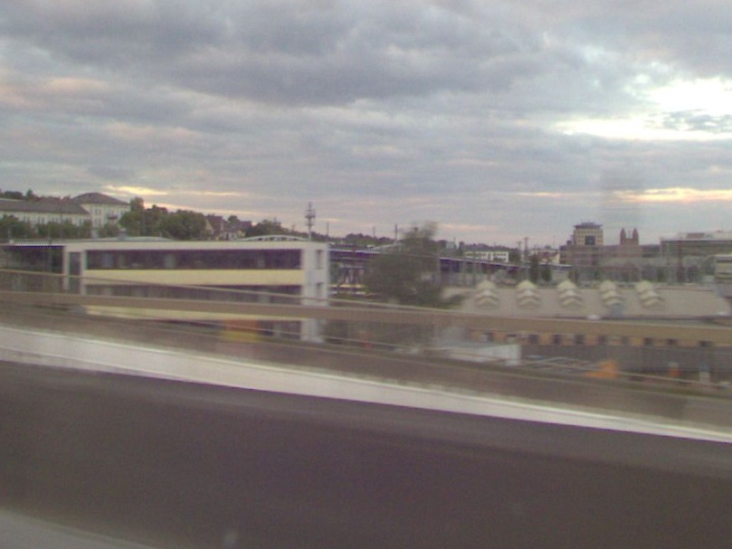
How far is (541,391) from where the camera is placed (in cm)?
1517

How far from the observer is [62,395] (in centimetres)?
1489

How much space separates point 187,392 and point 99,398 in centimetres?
180

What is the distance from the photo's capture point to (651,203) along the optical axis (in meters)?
14.3

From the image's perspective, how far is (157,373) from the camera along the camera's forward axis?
13.3 m

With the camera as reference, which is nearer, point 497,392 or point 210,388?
point 210,388

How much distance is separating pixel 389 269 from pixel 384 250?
15.8 ft

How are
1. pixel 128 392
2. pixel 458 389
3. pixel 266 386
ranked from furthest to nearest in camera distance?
1. pixel 458 389
2. pixel 128 392
3. pixel 266 386

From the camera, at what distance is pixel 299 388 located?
39.5 feet

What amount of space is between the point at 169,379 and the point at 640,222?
25.6 ft

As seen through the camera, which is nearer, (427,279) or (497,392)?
(497,392)

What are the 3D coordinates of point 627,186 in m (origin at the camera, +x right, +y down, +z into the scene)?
(4.37, -1.41, 14.68)

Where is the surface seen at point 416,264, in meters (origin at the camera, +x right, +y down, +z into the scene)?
(3.79, -0.74, 64.23)

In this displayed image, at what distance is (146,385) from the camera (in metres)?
13.5

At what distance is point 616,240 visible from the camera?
14.6m

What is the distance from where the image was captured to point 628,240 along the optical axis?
47.8 ft

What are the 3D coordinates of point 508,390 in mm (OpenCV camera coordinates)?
(2474, 1905, 15472)

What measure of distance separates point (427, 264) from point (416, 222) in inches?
135

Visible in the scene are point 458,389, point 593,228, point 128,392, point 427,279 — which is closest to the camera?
point 128,392

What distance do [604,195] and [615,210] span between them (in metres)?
0.53

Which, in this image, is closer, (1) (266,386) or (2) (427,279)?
(1) (266,386)

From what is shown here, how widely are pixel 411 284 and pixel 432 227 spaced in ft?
16.8

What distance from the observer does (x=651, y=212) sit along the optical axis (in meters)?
14.5
